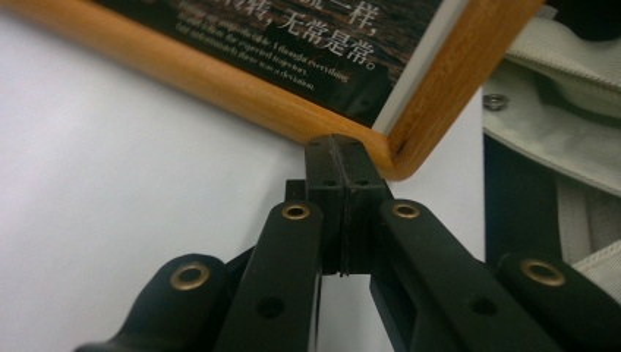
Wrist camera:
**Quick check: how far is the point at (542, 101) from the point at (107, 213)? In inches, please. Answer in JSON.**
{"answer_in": 9.7}

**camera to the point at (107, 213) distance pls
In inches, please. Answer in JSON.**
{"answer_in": 3.8}

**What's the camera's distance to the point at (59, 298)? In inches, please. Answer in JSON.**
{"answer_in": 3.4}

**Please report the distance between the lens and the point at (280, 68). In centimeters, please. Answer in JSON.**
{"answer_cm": 11.2}

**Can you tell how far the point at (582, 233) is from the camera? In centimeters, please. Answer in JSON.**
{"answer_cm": 16.5}

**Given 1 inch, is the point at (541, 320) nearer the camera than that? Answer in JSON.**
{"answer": false}

